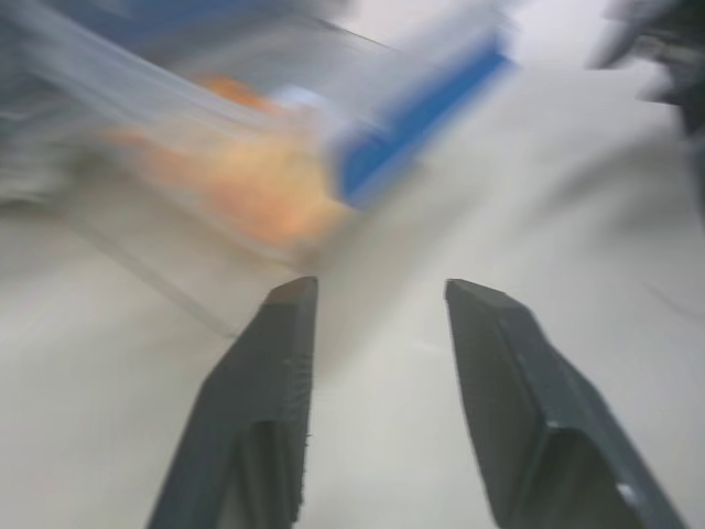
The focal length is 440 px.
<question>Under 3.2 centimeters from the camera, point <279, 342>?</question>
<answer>Nope.</answer>
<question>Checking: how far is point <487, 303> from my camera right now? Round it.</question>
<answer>8 centimeters.</answer>
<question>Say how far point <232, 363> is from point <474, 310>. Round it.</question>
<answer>5 centimeters.</answer>
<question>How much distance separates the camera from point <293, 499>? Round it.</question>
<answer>7 centimeters.</answer>
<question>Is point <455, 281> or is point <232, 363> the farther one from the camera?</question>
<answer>Point <455, 281>.</answer>
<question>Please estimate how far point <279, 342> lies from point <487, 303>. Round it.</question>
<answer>4 centimeters.</answer>
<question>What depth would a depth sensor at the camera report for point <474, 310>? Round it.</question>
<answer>8 centimeters.</answer>
